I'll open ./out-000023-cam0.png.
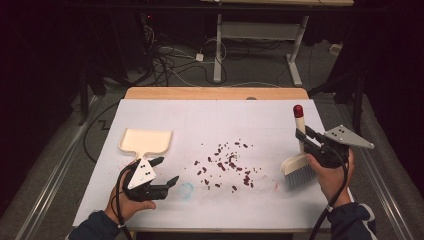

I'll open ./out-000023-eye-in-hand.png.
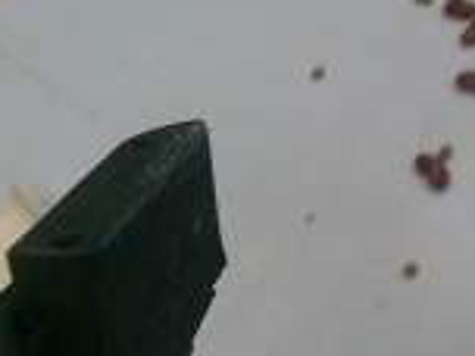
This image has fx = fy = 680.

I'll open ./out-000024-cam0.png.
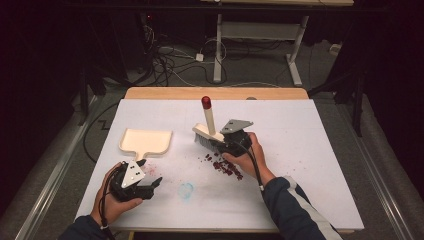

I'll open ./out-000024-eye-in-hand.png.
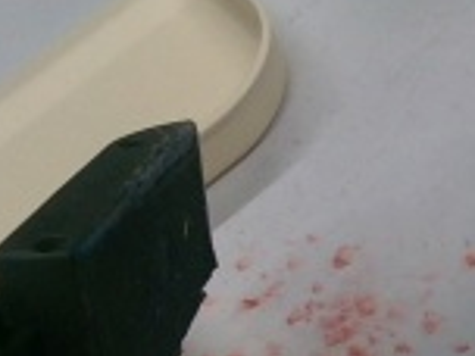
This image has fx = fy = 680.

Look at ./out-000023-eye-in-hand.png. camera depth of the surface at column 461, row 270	19.2 centimeters.
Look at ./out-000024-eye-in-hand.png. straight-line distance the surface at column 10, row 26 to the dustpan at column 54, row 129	6.9 centimeters.
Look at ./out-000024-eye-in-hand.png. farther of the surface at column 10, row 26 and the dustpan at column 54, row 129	The surface at column 10, row 26.
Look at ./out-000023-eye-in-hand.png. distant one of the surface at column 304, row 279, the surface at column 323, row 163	The surface at column 323, row 163.
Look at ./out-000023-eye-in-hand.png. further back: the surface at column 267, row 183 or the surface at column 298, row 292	The surface at column 267, row 183.
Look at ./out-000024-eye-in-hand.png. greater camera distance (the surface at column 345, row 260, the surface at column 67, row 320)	The surface at column 345, row 260.
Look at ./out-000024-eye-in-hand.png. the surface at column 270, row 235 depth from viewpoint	17.6 centimeters.
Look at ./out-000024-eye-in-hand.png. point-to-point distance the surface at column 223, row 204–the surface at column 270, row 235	1.9 centimeters.
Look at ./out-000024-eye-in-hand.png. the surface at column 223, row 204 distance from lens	18.9 centimeters.
